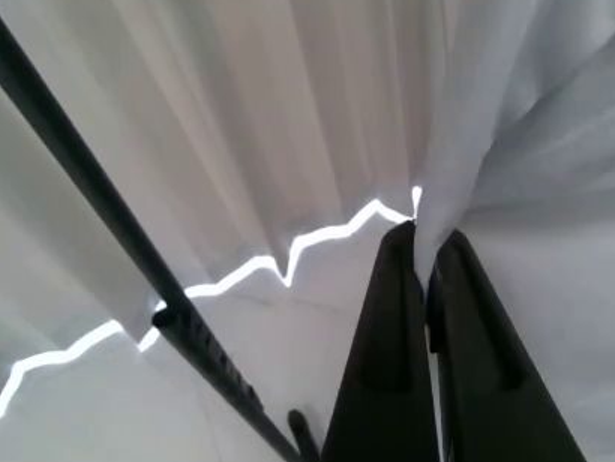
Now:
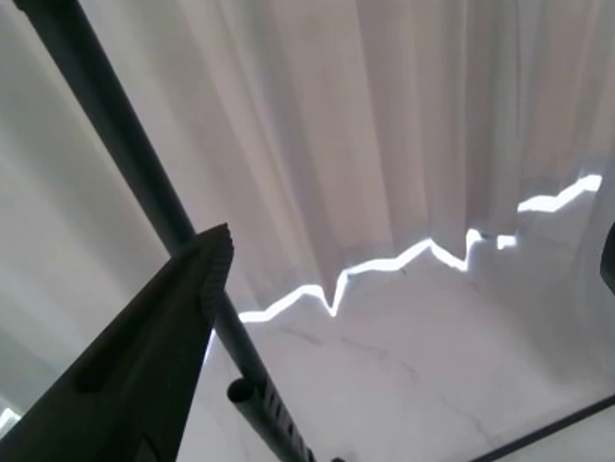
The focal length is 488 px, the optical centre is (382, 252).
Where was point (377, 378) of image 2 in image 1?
[332, 338]
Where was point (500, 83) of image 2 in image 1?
[429, 42]
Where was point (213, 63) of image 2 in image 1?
[137, 32]
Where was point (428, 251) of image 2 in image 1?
[377, 213]
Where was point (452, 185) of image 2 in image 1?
[392, 146]
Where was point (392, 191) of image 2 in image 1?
[334, 156]
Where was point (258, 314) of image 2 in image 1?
[210, 287]
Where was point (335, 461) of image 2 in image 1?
[292, 412]
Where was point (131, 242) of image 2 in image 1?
[72, 220]
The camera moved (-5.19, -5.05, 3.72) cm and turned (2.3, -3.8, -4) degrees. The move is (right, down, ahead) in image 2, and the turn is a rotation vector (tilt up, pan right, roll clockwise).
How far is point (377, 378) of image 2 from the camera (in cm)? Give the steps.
In image 1: (332, 338)
Lens distortion: small
Corrected for the turn = (332, 338) rotated by (-2.3, 3.8, 4) degrees = (358, 355)
Shift in y = 355 - 378 = -23 px
Pixels from centre = 355 - 252 = 103 px
Depth = (focal length * move down - pixels from centre * move ahead) / shift = (488 * (-5.05) - 103 * 3.72) / (-23) = (-2464.4 - 383.16) / (-23) = -2847.56 / (-23) = 123.8 cm
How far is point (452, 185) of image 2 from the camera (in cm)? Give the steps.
In image 1: (392, 146)
Lens distortion: small
Corrected for the turn = (392, 146) rotated by (-2.3, 3.8, 4) degrees = (431, 168)
Shift in x = 431 - 452 = -21 px
Pixels from centre = 431 - 382 = 49 px
Depth = (focal length * move right - pixels from centre * move ahead) / shift = (488 * (-5.19) - 49 * 3.72) / (-21) = (-2532.72 - 182.28) / (-21) = -2715 / (-21) = 129.3 cm
